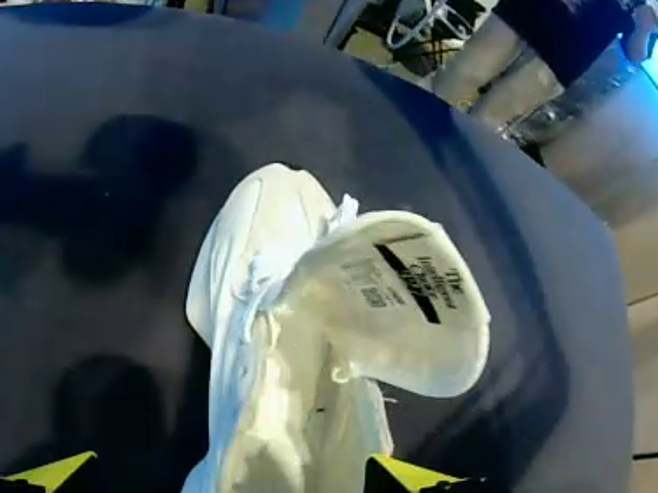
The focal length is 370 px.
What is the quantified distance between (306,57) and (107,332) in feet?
1.225

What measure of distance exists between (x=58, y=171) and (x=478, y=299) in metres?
0.286

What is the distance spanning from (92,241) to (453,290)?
22.8cm

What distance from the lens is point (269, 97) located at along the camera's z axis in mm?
349

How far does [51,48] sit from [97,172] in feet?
0.664

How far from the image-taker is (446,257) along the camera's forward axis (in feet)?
0.333

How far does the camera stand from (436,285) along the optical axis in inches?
4.34

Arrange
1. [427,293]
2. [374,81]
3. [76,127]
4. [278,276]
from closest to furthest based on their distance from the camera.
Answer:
[427,293]
[278,276]
[76,127]
[374,81]

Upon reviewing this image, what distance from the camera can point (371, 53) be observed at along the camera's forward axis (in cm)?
201.0

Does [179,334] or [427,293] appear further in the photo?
[179,334]

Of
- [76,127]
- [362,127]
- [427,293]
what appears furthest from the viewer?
[362,127]

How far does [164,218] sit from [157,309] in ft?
0.227

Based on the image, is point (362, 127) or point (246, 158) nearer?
point (246, 158)

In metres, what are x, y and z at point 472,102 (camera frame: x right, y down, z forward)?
(0.625, -0.613, 1.399)

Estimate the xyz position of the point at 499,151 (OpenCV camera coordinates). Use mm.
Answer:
(267, -153, 520)

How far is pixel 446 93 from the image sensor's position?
1.373 metres

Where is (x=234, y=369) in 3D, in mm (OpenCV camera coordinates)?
(-37, 49, 139)

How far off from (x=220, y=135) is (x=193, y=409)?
0.222 metres

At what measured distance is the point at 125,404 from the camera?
18.5cm

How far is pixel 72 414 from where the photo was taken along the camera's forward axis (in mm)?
167

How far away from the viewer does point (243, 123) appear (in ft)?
1.046

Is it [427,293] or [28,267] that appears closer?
[427,293]

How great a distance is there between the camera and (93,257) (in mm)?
214
